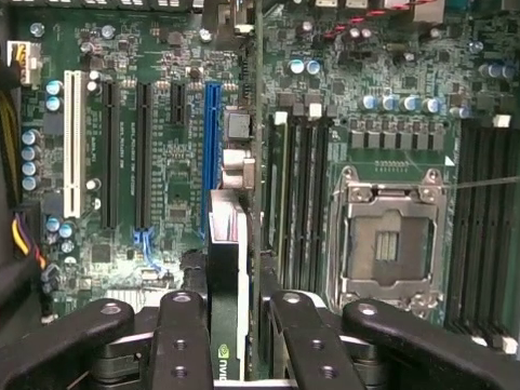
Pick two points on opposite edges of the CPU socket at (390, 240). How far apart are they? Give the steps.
Physical size ~ 7.6 cm
Opposite edges: (328, 238), (442, 243)
Size in the image = sqrt((442 - 328)**2 + (243 - 238)**2) = 114 px
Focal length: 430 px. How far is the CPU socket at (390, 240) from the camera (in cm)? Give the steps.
Depth = focal length * physical size / size in the image = 430 * 7.6 / 114 = 28.7 cm
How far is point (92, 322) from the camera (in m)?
0.095
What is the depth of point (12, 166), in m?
0.247
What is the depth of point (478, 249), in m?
0.275
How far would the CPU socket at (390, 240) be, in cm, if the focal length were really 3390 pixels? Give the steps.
Depth = focal length * physical size / size in the image = 3390 * 7.6 / 114 = 226.0 cm
